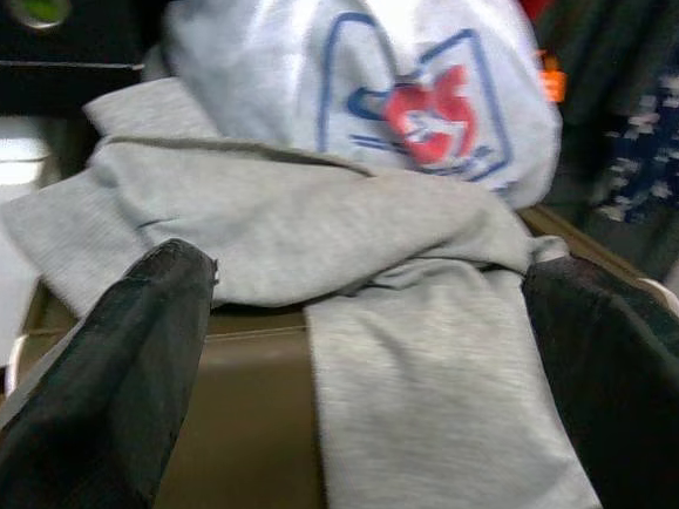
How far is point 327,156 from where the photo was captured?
277 mm

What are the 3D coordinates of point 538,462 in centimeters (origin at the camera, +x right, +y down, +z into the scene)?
(9.4, 9.9, 23.2)

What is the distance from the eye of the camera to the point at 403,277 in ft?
0.814

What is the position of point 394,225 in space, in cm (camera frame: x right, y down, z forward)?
(2.8, -1.5, 24.5)

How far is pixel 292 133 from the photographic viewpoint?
0.294 meters

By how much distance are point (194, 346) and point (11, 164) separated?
0.857 ft

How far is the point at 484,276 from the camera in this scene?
0.866 ft

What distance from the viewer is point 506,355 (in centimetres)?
23.4

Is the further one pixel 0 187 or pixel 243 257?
pixel 0 187

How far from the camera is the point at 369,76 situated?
0.976 feet

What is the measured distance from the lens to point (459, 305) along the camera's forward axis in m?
0.242

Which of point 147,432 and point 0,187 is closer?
point 147,432

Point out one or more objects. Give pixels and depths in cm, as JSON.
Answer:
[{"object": "white bag", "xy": [388, 75], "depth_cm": 29.9}, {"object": "grey cloth", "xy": [341, 229], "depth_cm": 23.5}]

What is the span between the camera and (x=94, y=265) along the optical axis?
0.196 meters

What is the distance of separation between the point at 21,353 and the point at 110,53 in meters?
0.171

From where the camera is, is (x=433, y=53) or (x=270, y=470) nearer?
(x=270, y=470)

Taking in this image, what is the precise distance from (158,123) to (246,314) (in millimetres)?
118
